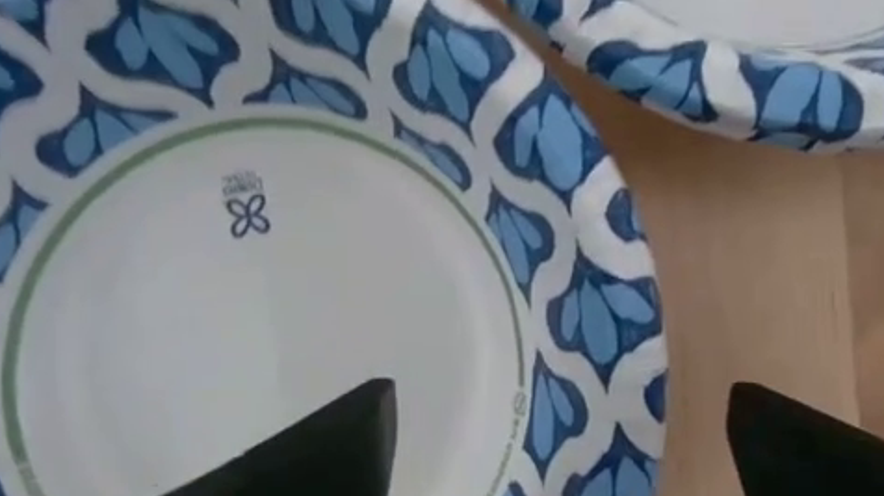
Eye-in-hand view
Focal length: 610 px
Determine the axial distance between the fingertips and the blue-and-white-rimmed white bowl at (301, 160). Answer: 6.7 cm
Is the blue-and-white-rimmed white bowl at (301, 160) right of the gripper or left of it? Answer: left
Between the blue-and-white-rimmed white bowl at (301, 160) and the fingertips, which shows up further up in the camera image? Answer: the blue-and-white-rimmed white bowl at (301, 160)
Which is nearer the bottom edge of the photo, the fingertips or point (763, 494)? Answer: point (763, 494)
